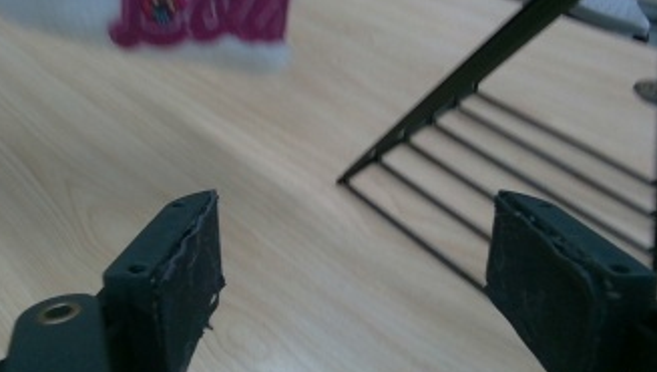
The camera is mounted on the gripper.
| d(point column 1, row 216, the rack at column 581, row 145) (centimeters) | 38.8 |
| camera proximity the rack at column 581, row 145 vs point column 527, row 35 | point column 527, row 35 |
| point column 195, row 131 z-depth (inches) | 12.3 |
